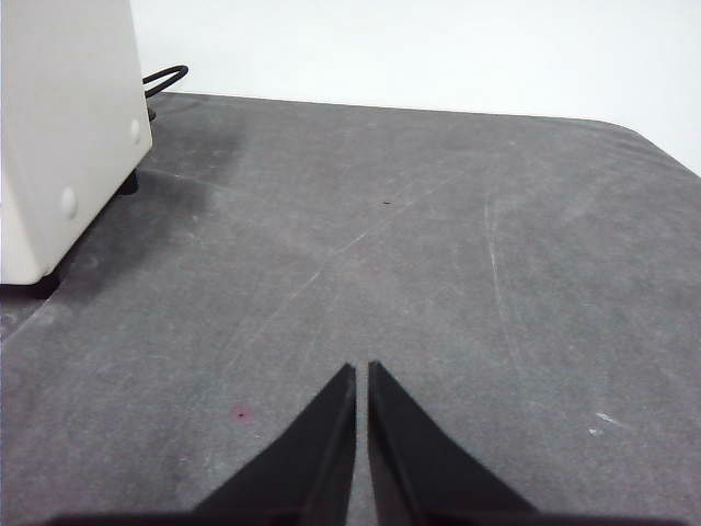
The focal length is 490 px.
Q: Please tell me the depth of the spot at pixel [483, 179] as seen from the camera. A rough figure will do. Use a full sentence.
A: The spot at pixel [483, 179] lies at roughly 51 centimeters from the camera.
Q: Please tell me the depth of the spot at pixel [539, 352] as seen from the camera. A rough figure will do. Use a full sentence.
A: The spot at pixel [539, 352] lies at roughly 30 centimeters from the camera.
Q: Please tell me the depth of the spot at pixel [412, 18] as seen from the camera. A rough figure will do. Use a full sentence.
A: The spot at pixel [412, 18] lies at roughly 62 centimeters from the camera.
